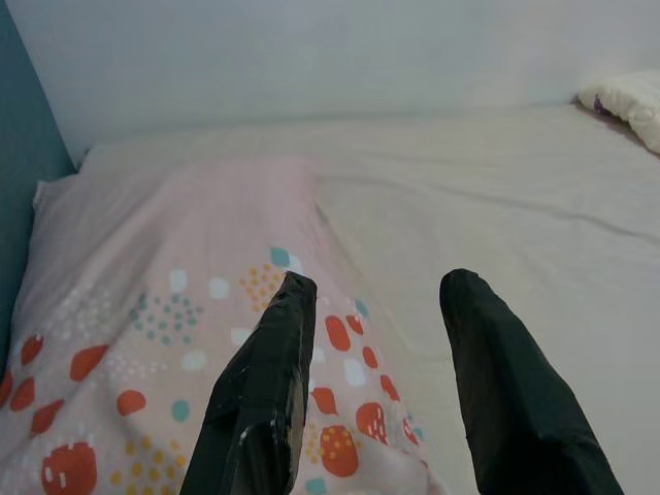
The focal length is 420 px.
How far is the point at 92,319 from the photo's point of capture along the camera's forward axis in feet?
1.197

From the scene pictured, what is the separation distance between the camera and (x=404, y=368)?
0.522 m

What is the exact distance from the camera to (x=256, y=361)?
71 millimetres

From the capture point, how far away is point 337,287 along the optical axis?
467 mm

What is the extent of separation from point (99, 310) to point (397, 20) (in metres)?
0.787

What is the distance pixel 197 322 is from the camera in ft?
1.212

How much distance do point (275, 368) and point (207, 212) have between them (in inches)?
16.79

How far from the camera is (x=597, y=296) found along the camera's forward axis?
0.658 m

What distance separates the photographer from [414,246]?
0.695 metres

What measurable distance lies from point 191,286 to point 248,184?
0.597 ft

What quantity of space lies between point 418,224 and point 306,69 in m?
0.403

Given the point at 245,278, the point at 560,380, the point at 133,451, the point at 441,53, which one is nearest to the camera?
the point at 560,380

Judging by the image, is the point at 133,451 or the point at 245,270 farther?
the point at 245,270

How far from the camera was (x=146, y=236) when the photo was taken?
0.433 m

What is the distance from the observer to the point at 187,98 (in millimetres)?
829

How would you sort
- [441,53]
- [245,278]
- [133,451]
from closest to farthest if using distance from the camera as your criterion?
[133,451] → [245,278] → [441,53]

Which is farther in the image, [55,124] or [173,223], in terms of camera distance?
[55,124]

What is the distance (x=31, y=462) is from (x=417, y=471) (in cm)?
27.0

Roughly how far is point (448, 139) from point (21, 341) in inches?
33.82

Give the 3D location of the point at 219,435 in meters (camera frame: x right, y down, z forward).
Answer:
(-0.017, 0.028, 0.062)

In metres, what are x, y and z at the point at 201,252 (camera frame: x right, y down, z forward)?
(-0.133, 0.006, 0.425)

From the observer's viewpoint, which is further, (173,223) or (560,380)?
(173,223)

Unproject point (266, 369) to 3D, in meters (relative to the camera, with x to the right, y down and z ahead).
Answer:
(-0.011, 0.020, 0.069)
